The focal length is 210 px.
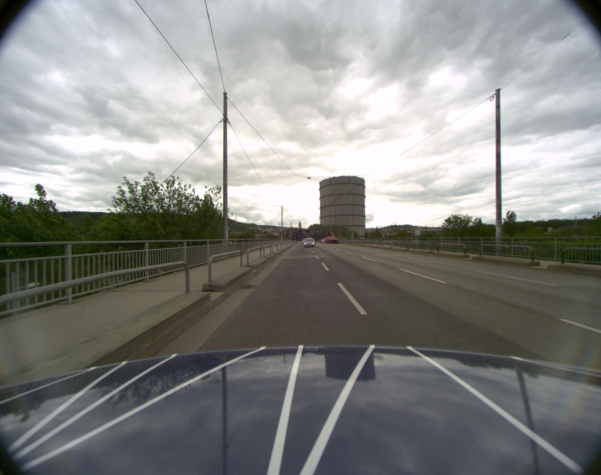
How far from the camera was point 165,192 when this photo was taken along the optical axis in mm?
14492

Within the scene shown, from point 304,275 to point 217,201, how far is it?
12079 millimetres

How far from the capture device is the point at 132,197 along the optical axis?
12.1m

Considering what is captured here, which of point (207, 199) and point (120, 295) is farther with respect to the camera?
point (207, 199)

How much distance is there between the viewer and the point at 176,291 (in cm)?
605

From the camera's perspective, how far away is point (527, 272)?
30.8 feet

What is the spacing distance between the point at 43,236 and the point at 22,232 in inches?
32.1

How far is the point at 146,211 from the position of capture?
539 inches

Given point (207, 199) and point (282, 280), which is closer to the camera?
point (282, 280)

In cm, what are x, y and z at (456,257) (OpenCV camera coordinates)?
(1073, 124, 1467)

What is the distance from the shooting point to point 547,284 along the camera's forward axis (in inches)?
276

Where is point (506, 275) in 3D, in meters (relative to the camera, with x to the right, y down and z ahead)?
(8.34, 1.44, 8.60)

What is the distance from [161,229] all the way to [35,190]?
8.09 m

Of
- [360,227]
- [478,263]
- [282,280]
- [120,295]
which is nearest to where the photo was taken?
[120,295]

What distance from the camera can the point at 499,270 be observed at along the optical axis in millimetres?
9776

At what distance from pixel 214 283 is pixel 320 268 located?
5752mm

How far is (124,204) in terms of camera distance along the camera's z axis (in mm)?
14156

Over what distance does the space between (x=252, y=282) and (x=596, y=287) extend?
11121mm

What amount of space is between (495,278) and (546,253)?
9.22 meters

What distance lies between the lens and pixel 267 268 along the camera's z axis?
11.7m

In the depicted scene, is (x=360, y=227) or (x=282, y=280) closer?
(x=282, y=280)

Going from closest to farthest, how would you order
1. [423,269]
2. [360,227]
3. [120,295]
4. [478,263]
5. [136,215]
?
[120,295] < [423,269] < [478,263] < [136,215] < [360,227]

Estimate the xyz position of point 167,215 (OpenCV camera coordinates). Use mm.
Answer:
(-8520, -1527, 13376)
